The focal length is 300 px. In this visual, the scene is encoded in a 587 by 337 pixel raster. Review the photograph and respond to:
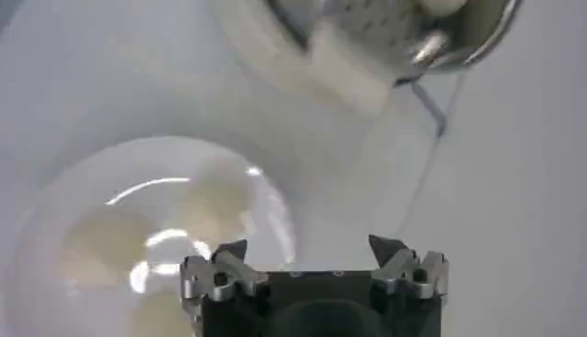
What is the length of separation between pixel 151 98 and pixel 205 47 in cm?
9.3

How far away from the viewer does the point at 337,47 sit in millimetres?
224

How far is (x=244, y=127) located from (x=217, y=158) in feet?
0.201

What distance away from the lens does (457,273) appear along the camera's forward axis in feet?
1.849

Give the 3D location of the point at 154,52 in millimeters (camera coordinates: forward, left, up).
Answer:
(347, 165, 141)

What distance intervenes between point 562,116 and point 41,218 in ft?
3.077

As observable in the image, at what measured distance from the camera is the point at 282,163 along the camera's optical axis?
1.403 feet

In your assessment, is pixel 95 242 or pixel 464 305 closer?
pixel 95 242

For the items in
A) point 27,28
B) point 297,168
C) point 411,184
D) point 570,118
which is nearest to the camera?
point 27,28

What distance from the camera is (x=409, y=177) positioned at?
53.7 centimetres

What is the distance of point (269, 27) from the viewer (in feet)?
0.937

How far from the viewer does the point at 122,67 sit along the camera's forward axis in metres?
0.334

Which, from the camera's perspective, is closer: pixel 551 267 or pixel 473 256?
pixel 473 256

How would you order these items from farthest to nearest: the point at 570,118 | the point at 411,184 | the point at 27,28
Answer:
1. the point at 570,118
2. the point at 411,184
3. the point at 27,28

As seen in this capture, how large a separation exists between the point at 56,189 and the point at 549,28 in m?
0.877

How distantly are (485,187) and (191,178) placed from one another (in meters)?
0.553

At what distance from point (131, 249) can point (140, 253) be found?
0.43 inches

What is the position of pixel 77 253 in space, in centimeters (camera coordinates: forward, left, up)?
(32.0, 23.7, -8.7)

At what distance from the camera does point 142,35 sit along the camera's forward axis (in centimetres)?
34.0

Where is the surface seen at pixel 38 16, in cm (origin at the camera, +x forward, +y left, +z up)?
(29.9, 26.0, 15.7)

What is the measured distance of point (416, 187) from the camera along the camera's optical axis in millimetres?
543

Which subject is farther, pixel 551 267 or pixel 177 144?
pixel 551 267

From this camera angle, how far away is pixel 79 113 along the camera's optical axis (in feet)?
1.045
